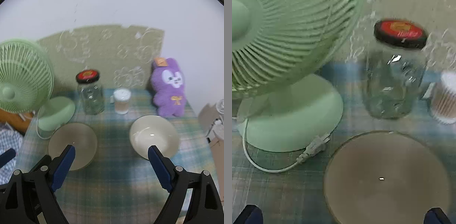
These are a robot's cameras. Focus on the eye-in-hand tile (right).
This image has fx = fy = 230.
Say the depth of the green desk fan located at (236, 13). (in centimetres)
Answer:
The camera is 12.8 cm from the green desk fan located at (236, 13).
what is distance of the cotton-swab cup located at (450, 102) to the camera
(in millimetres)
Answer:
Roughly 324 mm from the viewpoint.
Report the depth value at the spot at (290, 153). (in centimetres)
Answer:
The camera is 30.4 cm from the spot at (290, 153).
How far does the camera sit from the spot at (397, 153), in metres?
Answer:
I'd say 0.240 m.
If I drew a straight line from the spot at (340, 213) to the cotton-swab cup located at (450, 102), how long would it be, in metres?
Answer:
approx 0.241 m
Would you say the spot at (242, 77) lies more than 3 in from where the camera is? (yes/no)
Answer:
yes
